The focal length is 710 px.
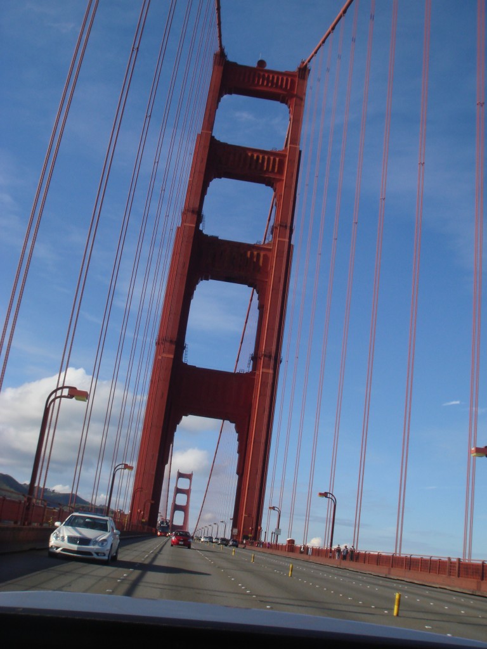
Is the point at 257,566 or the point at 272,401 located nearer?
the point at 257,566

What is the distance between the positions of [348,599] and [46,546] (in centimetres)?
1065

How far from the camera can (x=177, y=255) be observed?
52375 millimetres

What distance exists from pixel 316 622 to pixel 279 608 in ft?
26.8

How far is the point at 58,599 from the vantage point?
233 centimetres

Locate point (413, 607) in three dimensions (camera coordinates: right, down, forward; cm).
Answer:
(327, 546, 1378)

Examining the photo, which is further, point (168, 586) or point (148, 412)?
point (148, 412)

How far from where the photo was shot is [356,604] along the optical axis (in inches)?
499

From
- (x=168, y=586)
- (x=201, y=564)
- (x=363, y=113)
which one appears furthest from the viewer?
(x=363, y=113)

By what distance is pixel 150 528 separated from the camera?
184 feet

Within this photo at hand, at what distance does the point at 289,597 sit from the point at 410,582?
16.8 m

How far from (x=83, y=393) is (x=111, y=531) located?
6.79 metres

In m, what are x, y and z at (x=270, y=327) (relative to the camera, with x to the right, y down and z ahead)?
(1.87, 0.20, 49.50)

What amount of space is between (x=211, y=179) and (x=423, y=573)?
3436 cm

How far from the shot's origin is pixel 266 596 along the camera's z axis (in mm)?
12641

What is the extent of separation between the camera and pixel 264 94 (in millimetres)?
56656

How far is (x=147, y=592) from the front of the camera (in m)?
10.7

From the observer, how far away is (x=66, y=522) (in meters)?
16.9

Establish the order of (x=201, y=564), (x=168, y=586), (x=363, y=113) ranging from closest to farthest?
(x=168, y=586)
(x=201, y=564)
(x=363, y=113)

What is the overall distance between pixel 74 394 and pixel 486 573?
14.4 meters

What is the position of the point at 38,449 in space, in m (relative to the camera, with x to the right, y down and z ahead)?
(-6.10, 3.72, 21.31)

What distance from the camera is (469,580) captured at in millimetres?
23156

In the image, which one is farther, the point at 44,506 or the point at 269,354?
the point at 269,354
